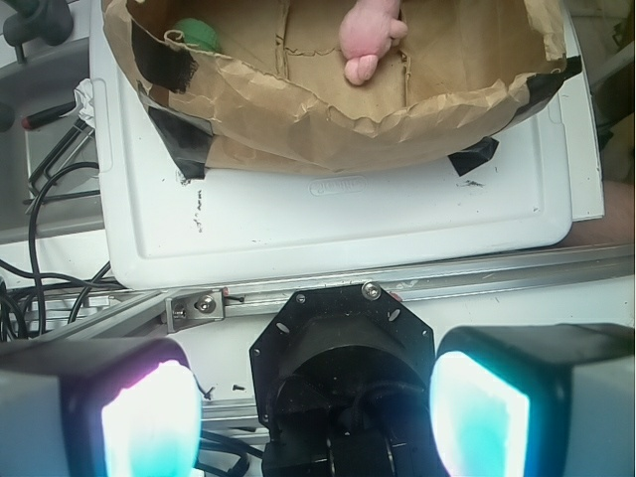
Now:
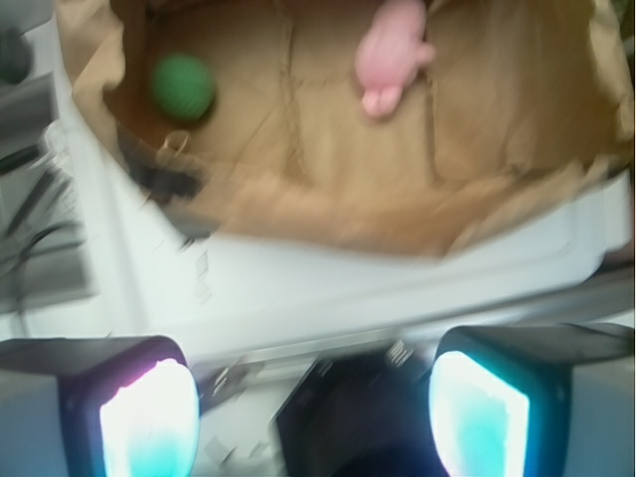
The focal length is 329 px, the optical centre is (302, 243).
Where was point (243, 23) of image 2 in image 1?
[247, 5]
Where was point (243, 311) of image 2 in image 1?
[229, 245]
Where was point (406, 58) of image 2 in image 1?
[380, 28]
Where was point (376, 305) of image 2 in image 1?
[350, 246]
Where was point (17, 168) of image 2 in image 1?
[45, 116]
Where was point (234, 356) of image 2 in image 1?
[217, 286]
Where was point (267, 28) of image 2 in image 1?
[267, 9]
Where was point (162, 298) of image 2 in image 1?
[158, 230]
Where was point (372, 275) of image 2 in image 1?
[347, 219]
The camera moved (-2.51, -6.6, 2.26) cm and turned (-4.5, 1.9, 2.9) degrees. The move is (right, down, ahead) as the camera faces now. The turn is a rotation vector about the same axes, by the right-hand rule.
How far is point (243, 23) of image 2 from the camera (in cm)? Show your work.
Match in image 1: (247, 5)
Lens distortion: too large to triangulate
Depth by eye ≈ 24.3 cm
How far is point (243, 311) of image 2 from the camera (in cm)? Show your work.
Match in image 1: (229, 245)
Lens distortion: small
With the camera's turn undone = (229, 245) rotated by (4.5, -1.9, -2.9) degrees = (217, 223)
Parallax in y = 223 - 311 = -88 px
Pixels from centre = 223 - 243 = -20 px
Depth = (focal length × move down - pixels from centre × move ahead) / parallax = (329 × (-6.6) - (-20) × 2.26) / (-88) = (-2171.4 - (-45.2)) / (-88) = -2126.2 / (-88) = 24.2 cm
